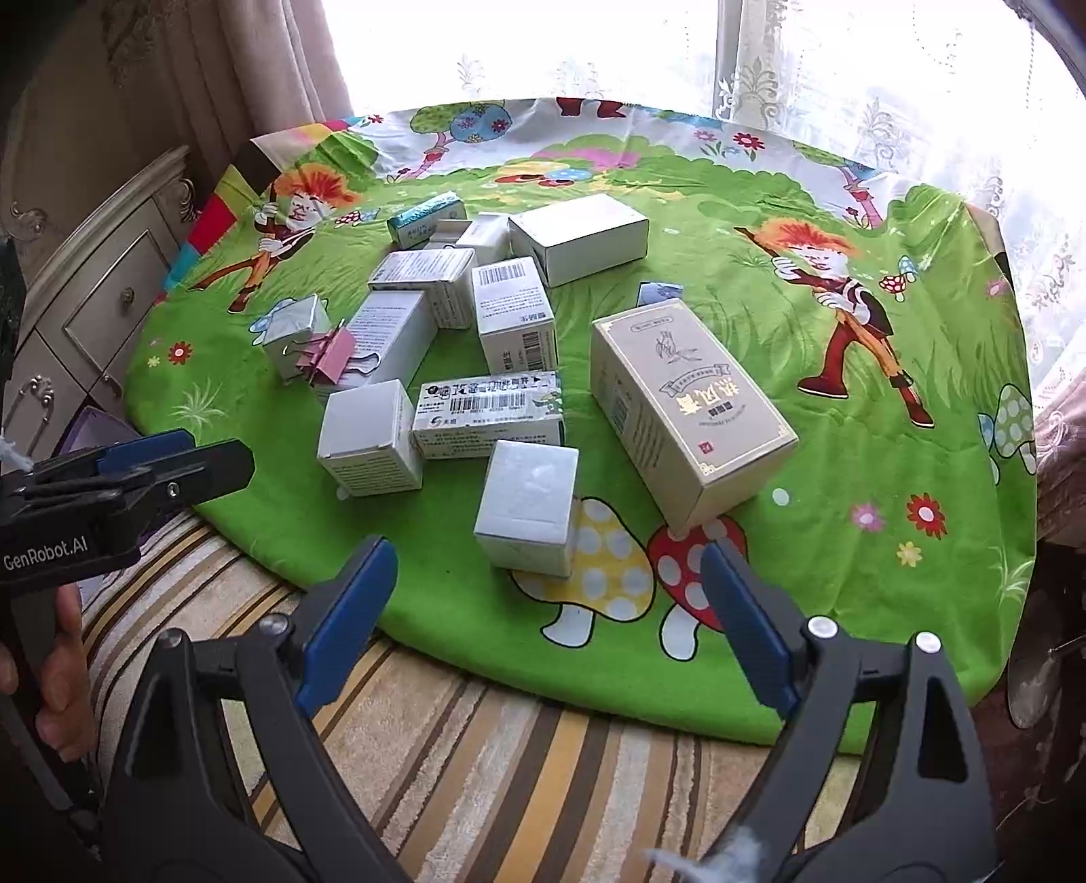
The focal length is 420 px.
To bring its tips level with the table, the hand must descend 54 mm.
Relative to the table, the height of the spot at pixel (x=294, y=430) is 0 mm.
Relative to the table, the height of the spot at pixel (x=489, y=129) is 24 mm.
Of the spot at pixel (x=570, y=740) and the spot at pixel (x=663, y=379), the spot at pixel (x=570, y=740) is lower.
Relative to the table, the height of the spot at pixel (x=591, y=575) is 0 mm.
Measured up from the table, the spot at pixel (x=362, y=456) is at 38 mm.
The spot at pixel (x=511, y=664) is 18 mm above the table.
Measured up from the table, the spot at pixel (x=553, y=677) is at 19 mm.
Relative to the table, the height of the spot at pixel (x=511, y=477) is 44 mm.
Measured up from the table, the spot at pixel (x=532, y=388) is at 25 mm.
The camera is 180 mm above the table.
